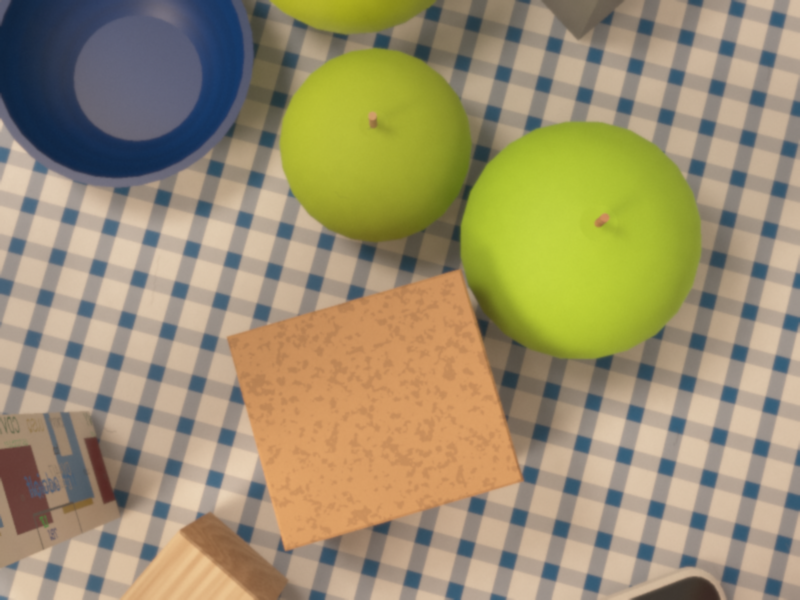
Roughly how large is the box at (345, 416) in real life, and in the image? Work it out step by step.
Real span: about 7.1 cm
Edges: (256, 443), (492, 374)
Apparent span = sqrt((492 - 256)^2 + (443 - 374)^2) = 246 px
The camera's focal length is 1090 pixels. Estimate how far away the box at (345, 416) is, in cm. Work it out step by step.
Depth = focal length * real span / apparent span = 1090 * 7.1 / 246 = 31.5 cm
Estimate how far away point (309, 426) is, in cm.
31.4
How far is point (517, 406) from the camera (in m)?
0.382
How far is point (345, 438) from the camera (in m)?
0.314
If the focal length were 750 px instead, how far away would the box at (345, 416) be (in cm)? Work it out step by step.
Depth = focal length * real span / apparent span = 750 * 7.1 / 246 = 21.6 cm
